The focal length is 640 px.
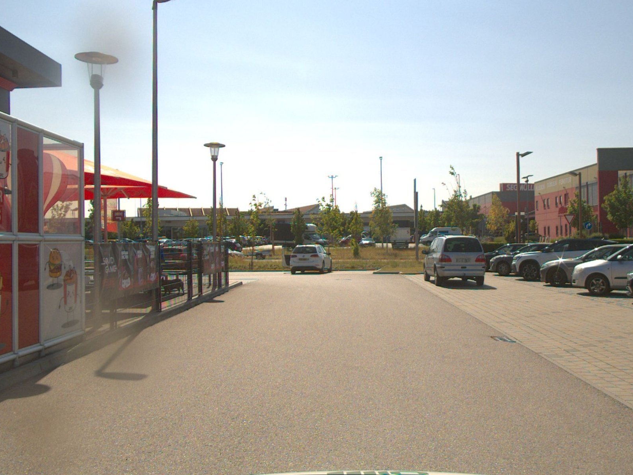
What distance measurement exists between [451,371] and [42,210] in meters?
5.05

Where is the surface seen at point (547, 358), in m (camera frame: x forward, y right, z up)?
(8.50, 3.11, -1.56)

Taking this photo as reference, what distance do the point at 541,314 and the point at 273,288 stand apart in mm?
8698

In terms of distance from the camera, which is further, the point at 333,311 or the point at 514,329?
the point at 333,311

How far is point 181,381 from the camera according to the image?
669 cm

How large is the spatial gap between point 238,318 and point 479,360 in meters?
5.30

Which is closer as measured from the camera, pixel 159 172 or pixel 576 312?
pixel 159 172

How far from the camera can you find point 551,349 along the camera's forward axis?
9190 mm

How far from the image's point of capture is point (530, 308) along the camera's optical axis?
576 inches

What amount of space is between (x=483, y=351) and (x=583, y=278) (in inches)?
432

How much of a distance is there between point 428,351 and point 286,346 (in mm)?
1970

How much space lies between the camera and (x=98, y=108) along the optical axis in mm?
10082

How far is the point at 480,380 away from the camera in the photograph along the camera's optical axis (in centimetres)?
712

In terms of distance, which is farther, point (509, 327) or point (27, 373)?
point (509, 327)

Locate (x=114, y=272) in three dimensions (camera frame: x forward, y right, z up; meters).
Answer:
(9.72, -3.02, -0.50)

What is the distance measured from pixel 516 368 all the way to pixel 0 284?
19.2 ft

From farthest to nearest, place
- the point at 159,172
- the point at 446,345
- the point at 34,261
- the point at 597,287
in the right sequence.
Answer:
the point at 597,287
the point at 159,172
the point at 446,345
the point at 34,261

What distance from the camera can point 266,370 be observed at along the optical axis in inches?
288

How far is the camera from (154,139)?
41.1 ft

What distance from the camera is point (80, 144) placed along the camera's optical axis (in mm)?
8479

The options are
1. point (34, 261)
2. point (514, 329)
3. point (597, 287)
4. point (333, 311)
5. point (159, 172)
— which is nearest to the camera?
point (34, 261)

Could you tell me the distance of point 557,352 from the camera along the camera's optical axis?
9.01 metres

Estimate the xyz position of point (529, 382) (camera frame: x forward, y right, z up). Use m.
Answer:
(6.89, 2.32, -1.51)
